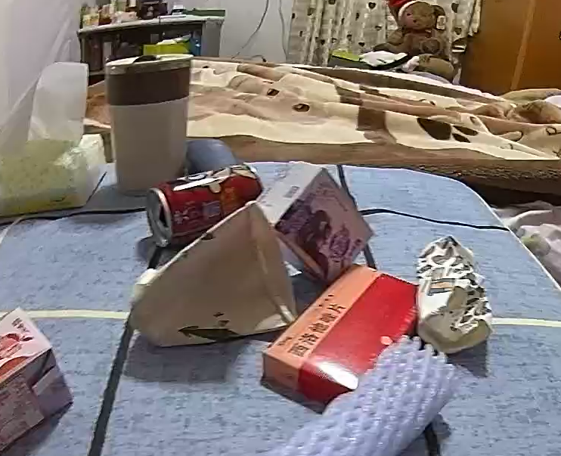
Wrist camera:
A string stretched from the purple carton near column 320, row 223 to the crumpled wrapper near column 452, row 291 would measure ninety-one millimetres.
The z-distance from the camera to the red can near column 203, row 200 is three hundred fifty-three millimetres.
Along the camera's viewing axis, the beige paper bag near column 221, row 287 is two hundred sixty-one millimetres out.
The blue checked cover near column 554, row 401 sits two hundred twenty-one millimetres from the camera.
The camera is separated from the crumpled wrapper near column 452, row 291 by two hundred fifty-four millimetres.
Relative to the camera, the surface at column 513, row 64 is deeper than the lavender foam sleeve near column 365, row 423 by one thousand seven hundred seventy-four millimetres.
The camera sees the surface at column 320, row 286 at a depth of three hundred ten millimetres.
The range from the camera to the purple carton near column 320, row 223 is two hundred ninety millimetres.
